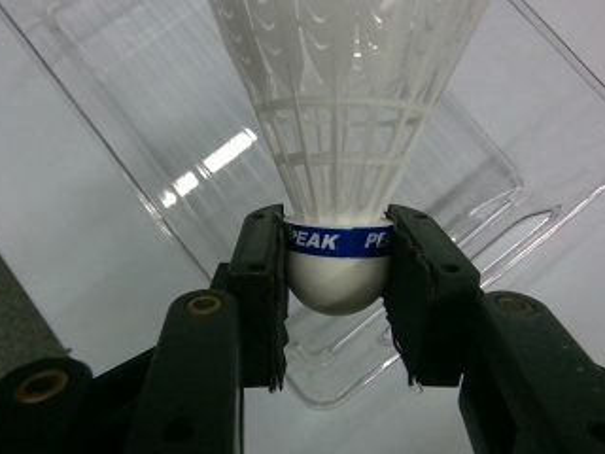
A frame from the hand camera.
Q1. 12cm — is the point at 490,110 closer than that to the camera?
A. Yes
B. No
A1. B. No

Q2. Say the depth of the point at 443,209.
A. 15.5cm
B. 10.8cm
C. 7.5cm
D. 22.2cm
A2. D. 22.2cm

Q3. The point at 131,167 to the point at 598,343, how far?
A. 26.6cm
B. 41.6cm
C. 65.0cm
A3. A. 26.6cm

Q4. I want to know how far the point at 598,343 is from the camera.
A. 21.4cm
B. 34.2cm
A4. A. 21.4cm

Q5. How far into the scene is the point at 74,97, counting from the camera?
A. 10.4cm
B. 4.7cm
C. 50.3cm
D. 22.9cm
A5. D. 22.9cm

